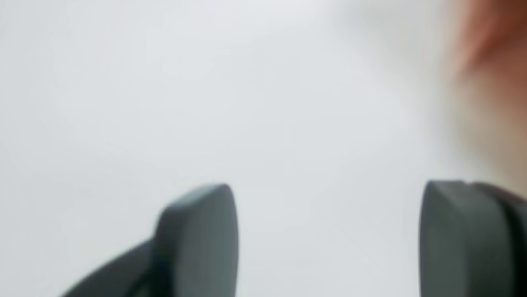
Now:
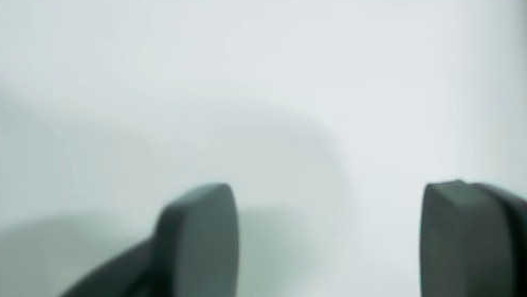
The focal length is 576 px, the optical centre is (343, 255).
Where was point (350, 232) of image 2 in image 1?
[353, 16]
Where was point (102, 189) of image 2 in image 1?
out of view
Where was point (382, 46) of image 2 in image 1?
out of view
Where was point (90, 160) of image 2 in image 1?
out of view
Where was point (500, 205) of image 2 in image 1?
on the gripper
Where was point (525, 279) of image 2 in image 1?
on the gripper
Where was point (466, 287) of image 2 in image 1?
on the gripper
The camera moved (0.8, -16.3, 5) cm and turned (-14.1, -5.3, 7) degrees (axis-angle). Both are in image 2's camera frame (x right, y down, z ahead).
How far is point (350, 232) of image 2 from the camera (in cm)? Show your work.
Match in image 1: (353, 16)
Lens distortion: small
Corrected for the turn = (353, 16) rotated by (14.1, 5.3, -7) degrees = (369, -177)
Disparity in y = -177 − 232 = -409 px
Pixels from centre = -177 − 255 = -432 px
Depth = (focal length × move down − pixels from centre × move ahead) / disparity = (576 × (-16.3) − (-432) × 5) / (-409) = (-9388.8 − (-2160)) / (-409) = -7228.8 / (-409) = 17.7 cm
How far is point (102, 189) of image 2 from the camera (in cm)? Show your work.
Match in image 1: out of view, so can't triangulate
Estimated depth ≈ 18.9 cm
